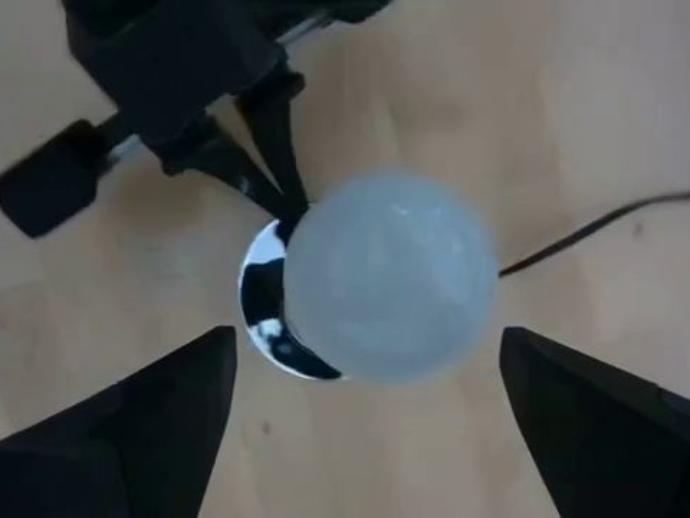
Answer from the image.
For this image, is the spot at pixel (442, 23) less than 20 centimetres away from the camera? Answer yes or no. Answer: No.
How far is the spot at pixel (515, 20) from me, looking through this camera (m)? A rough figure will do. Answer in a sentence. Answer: The spot at pixel (515, 20) is at a depth of 0.27 metres.
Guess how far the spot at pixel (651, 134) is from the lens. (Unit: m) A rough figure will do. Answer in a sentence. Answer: Along the camera's viewing axis, the spot at pixel (651, 134) is 0.28 metres out.
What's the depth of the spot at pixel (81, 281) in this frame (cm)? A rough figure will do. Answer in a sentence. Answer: The depth of the spot at pixel (81, 281) is 26 centimetres.
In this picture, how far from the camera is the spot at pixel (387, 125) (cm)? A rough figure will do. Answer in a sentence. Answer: The range from the camera to the spot at pixel (387, 125) is 27 centimetres.
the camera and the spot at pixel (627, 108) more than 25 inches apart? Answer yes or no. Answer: No.
